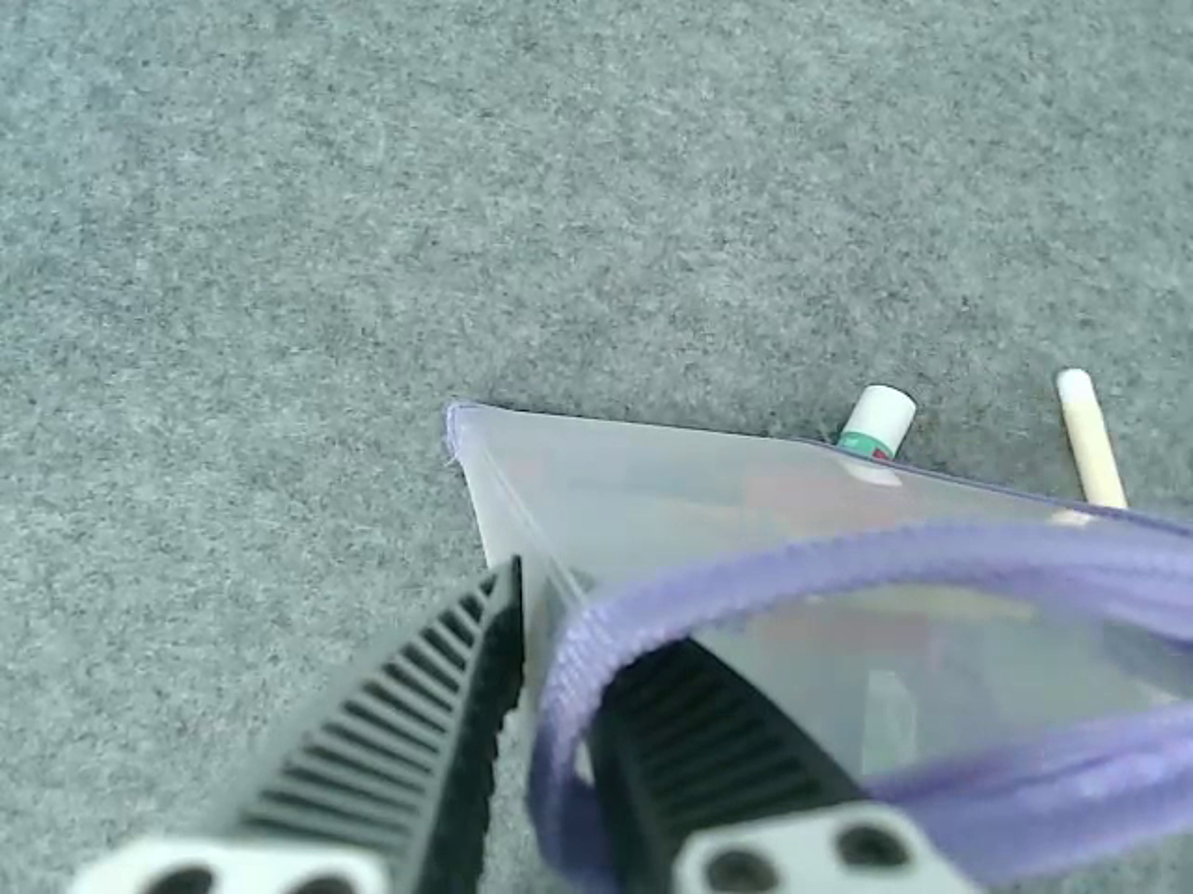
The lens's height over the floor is 29.3 centimetres.
